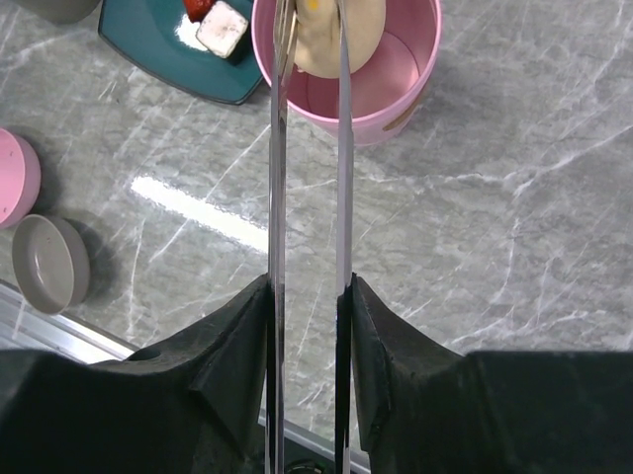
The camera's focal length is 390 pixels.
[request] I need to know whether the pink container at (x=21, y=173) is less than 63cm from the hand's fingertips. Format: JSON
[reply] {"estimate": true}
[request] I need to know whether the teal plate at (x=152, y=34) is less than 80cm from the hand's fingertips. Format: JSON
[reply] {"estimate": true}
